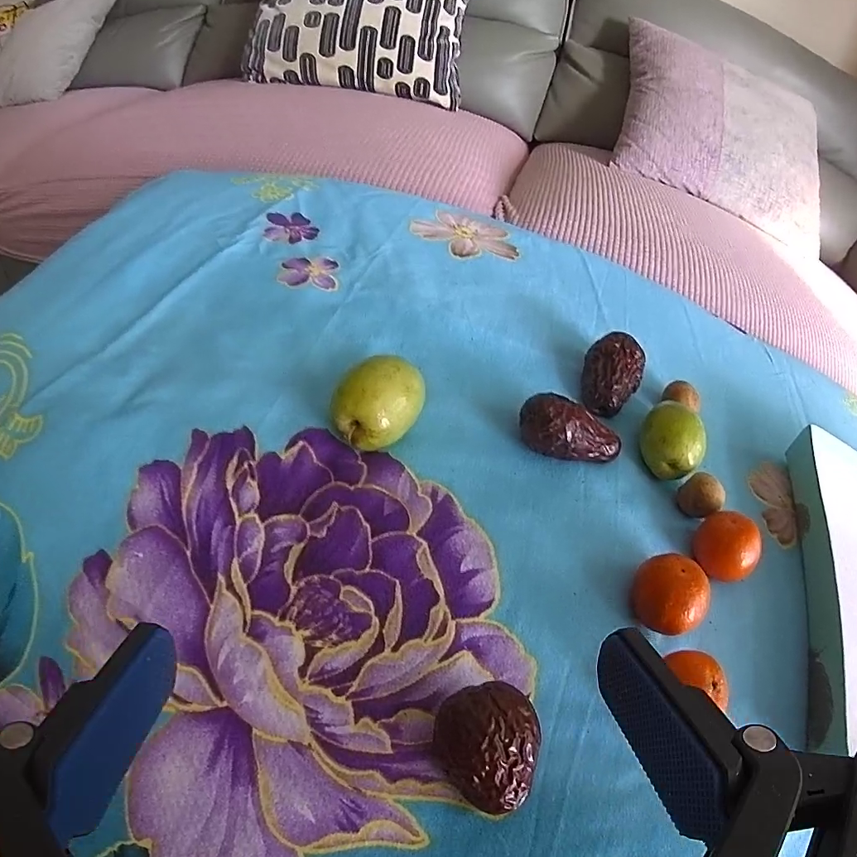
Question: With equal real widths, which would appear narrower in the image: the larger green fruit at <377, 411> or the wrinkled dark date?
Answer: the larger green fruit

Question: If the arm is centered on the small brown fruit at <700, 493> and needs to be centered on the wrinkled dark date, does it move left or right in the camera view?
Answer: left

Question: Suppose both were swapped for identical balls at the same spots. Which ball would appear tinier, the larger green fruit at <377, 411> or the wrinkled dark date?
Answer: the larger green fruit

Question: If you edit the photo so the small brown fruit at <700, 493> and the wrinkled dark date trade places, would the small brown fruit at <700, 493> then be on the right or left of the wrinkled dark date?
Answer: left

